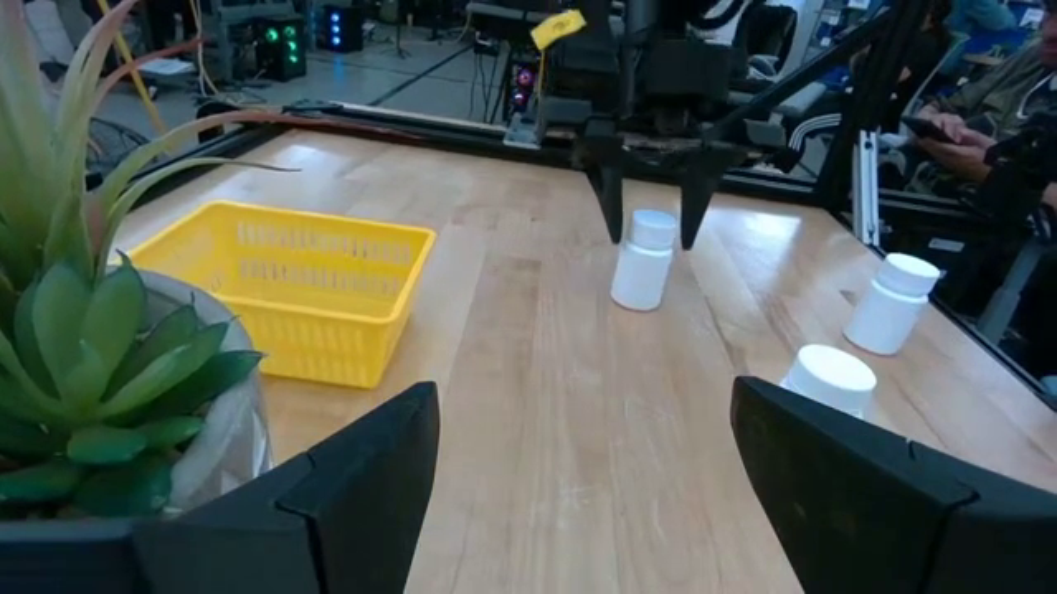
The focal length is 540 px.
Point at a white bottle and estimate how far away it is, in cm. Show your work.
Pixel: (644, 263)
Opposite edges: (632, 309), (657, 211)
Size in the image = √((657 - 632)² + (309 - 211)²) = 101 px
Actual size ≈ 7.6 cm
Depth = focal length × actual size / size in the image = 540 × 7.6 / 101 = 40.6 cm
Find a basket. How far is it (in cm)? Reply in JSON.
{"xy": [314, 274], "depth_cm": 36.6}
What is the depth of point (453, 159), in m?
0.670
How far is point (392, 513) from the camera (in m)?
0.080
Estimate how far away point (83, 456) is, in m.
0.093
